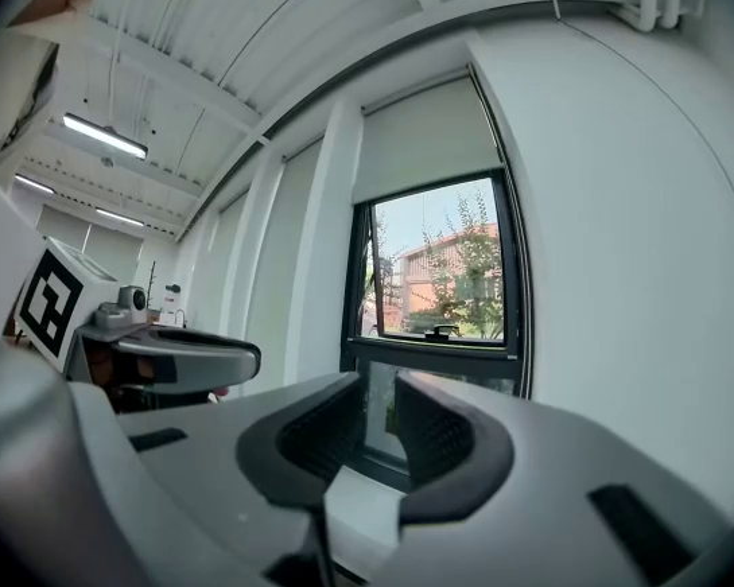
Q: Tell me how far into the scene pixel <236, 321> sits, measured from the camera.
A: 1.321 m
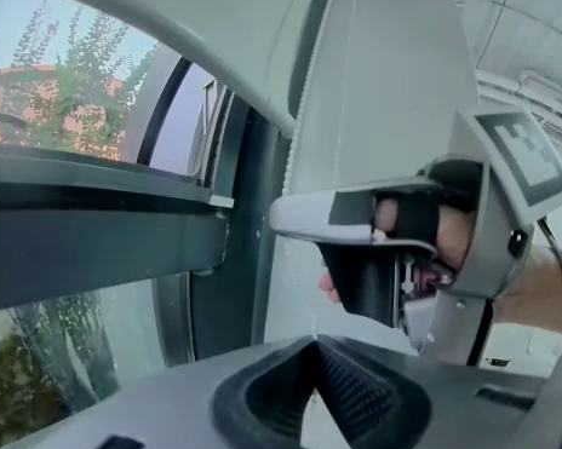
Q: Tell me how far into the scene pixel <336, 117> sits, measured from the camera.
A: 0.212 m
